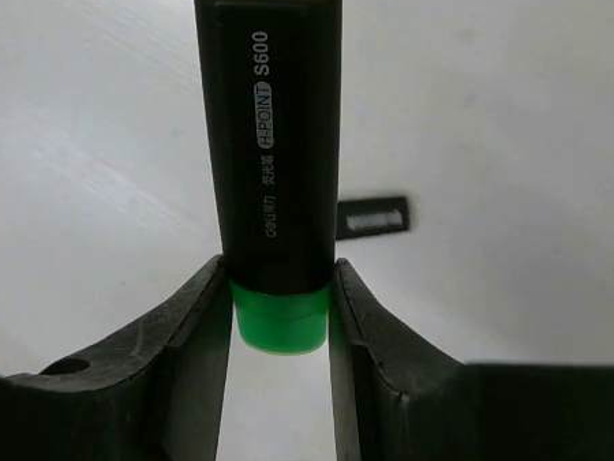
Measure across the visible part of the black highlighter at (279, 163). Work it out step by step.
Real span ~ 2.7 cm
Endpoints: (212, 163), (337, 163)
Span in the image = 337 - 212 = 125 px
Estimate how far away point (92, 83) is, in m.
0.349
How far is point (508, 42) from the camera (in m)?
0.310
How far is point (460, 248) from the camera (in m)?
0.346
